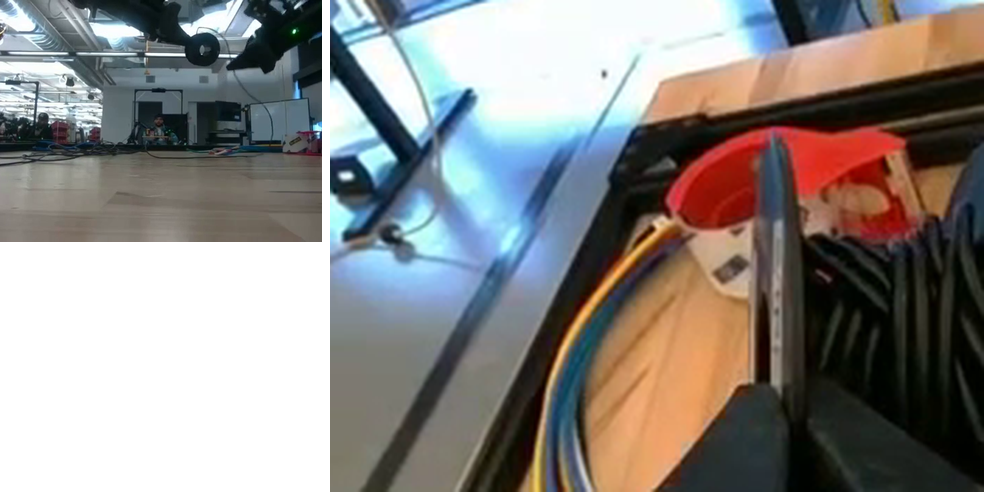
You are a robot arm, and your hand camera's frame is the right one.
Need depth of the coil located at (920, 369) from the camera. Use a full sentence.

The depth at the coil located at (920, 369) is 121 millimeters.

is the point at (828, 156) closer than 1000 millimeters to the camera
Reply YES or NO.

YES

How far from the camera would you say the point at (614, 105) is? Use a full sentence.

The distance from the camera to the point at (614, 105) is 2703 millimeters.

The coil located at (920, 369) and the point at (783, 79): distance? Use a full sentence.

Between the coil located at (920, 369) and the point at (783, 79), the distance is 565 millimeters.

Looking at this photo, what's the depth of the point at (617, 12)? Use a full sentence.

The estimated depth of the point at (617, 12) from the camera is 3248 millimeters.

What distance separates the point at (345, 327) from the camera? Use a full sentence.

Relative to the camera, the point at (345, 327) sits at a depth of 2364 millimeters.

